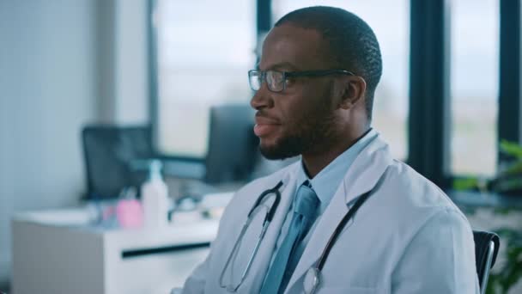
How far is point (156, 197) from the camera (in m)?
2.564
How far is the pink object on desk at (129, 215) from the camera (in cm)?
260.9
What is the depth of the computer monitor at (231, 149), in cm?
300.8
